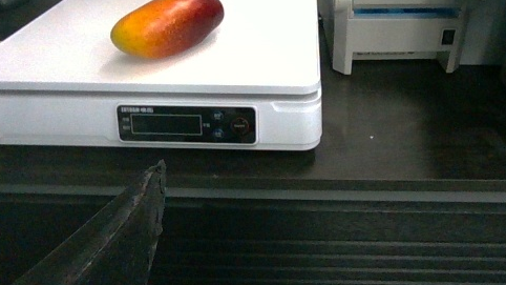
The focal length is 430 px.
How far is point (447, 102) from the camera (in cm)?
52.1
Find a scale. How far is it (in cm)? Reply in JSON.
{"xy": [54, 85], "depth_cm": 38.9}
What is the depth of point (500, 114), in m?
0.50
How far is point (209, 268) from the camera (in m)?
0.46
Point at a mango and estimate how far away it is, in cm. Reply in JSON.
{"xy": [173, 22], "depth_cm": 40.7}
